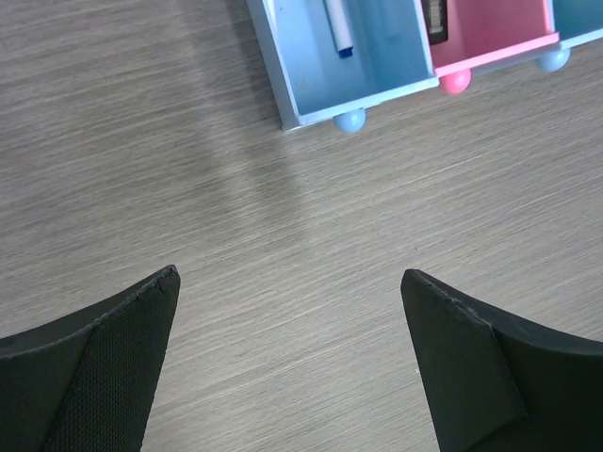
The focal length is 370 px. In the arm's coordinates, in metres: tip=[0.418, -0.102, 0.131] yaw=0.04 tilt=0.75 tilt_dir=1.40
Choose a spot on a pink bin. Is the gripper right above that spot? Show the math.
Pink bin: at (488, 30)
Going straight down, the gripper lands at: (264, 231)
Error right in the image ≈ 0.141 m
Error up in the image ≈ 0.131 m
Image right, in the arm's axes = (cos(yaw), sin(yaw)) = (cos(0.04), sin(0.04)) = (0.999, 0.040)
Image up, in the arm's axes = (-sin(yaw), cos(yaw)) = (-0.040, 0.999)
Move = error right × image right + error up × image up = 0.141 × (0.999, 0.040) + 0.131 × (-0.040, 0.999) = (0.136, 0.137) m
Target = tip + move = (0.418, -0.102) + (0.136, 0.137) = (0.554, 0.035) m
Distance to move = √(0.136² + 0.137²) = 0.193 m
Lined up (within 0.02 m)? 0.193 ≥ 0.02, so no
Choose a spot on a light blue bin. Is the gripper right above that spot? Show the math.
Light blue bin: at (318, 87)
Going straight down, the gripper lands at: (264, 231)
Error right in the image ≈ 0.037 m
Error up in the image ≈ 0.097 m
Image right, in the arm's axes = (cos(yaw), sin(yaw)) = (cos(0.04), sin(0.04)) = (0.999, 0.040)
Image up, in the arm's axes = (-sin(yaw), cos(yaw)) = (-0.040, 0.999)
Move = error right × image right + error up × image up = 0.037 × (0.999, 0.040) + 0.097 × (-0.040, 0.999) = (0.033, 0.098) m
Target = tip + move = (0.418, -0.102) + (0.033, 0.098) = (0.451, -0.004) m
Distance to move = √(0.033² + 0.098²) = 0.103 m
Lined up (within 0.02 m)? 0.103 ≥ 0.02, so no
